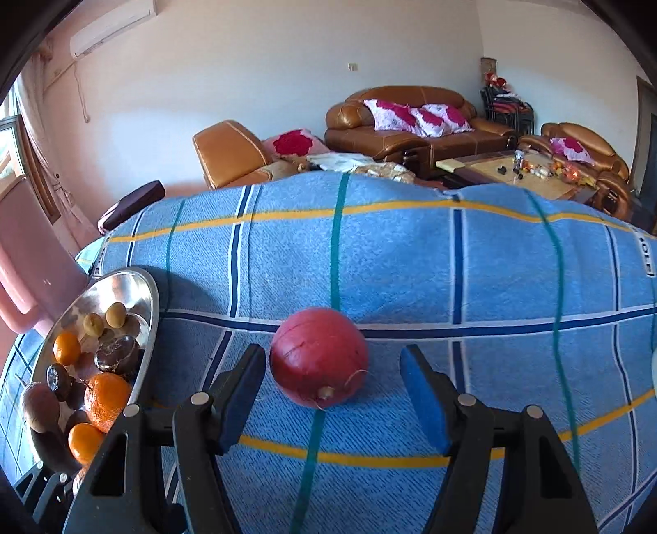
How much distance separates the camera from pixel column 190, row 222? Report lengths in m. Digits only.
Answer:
0.193
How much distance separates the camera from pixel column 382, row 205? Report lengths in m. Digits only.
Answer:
0.152
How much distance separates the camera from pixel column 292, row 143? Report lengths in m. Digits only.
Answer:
1.532
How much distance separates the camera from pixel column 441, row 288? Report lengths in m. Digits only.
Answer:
0.141
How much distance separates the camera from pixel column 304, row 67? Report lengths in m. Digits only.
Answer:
1.665
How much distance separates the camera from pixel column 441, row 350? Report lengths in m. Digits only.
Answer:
0.138
